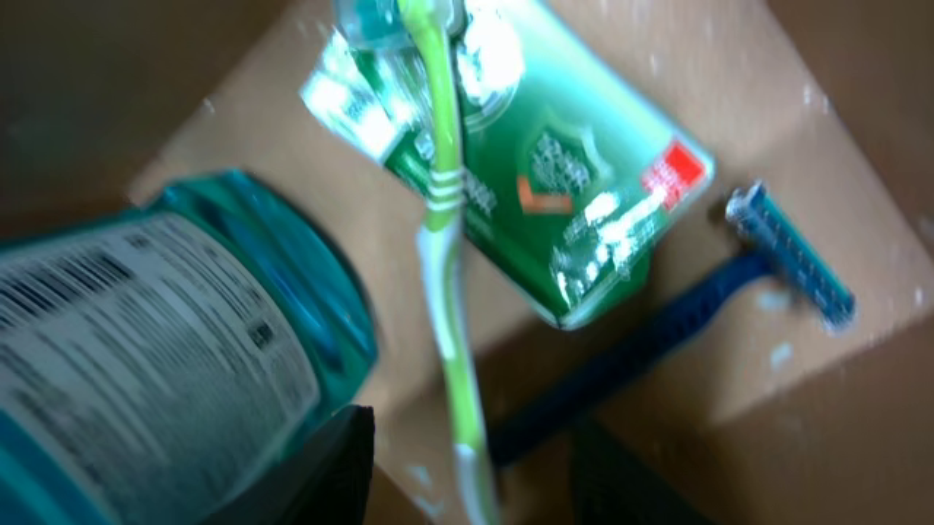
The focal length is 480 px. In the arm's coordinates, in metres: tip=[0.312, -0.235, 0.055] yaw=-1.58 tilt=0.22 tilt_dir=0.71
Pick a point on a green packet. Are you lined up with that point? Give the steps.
Green packet: at (588, 172)
Spot straight below the gripper: (493, 317)
Error right in the image ≈ 0.024 m
Error up in the image ≈ 0.048 m
Image right, in the arm's axes = (cos(yaw), sin(yaw)) = (cos(-1.58), sin(-1.58)) = (-0.009, -1.000)
Image up, in the arm's axes = (-sin(yaw), cos(yaw)) = (1.000, -0.009)
Move = error right · image right + error up · image up = 0.024 · (-0.009, -1.000) + 0.048 · (1.000, -0.009) = (0.048, -0.024) m
New position = tip + move = (0.312, -0.235) + (0.048, -0.024) = (0.360, -0.259) m
Length of the move = √(0.048² + (-0.024)²) = 0.054 m
Lined up (within 0.02 m)? 0.054 ≥ 0.02, so no
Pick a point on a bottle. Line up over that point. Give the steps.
Bottle: at (190, 340)
Spot straight below the gripper: (493, 317)
Error right in the image ≈ -0.051 m
Error up in the image ≈ 0.020 m (as if seen from straight overhead; perspective puts the point's pixel below the landing spot)
Image right, in the arm's axes = (cos(yaw), sin(yaw)) = (cos(-1.58), sin(-1.58)) = (-0.009, -1.000)
Image up, in the arm's axes = (-sin(yaw), cos(yaw)) = (1.000, -0.009)
Move = error right · image right + error up · image up = -0.051 · (-0.009, -1.000) + 0.020 · (1.000, -0.009) = (0.020, 0.051) m
New position = tip + move = (0.312, -0.235) + (0.020, 0.051) = (0.332, -0.184) m
Length of the move = √(0.020² + 0.051²) = 0.055 m
Lined up before the move (within 0.02 m)? 0.055 ≥ 0.02, so no
